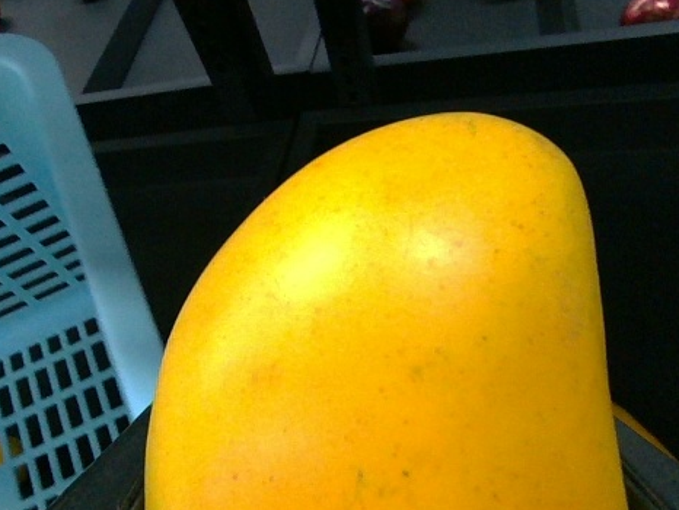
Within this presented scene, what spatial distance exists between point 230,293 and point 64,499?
31mm

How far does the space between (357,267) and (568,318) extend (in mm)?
25

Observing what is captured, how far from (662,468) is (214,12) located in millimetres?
670

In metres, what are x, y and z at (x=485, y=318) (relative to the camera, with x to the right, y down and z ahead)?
(0.016, 0.007, 0.063)

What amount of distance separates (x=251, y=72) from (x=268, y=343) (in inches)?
27.38

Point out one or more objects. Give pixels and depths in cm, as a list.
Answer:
- mango [397,366]: 6.1 cm

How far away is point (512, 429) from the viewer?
0.201 ft

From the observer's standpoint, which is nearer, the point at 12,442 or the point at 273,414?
the point at 273,414

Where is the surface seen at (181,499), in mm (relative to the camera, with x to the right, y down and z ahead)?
(-17, 27, 62)

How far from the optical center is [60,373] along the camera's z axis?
1.199 ft

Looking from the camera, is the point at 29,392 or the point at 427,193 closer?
the point at 427,193

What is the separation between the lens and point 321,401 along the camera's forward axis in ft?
0.199

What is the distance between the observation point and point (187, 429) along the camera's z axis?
2.54 inches

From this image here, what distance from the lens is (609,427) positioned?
2.70 inches

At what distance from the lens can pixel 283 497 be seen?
60 millimetres

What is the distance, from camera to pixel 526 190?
6.9 cm

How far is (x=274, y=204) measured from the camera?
0.073 m
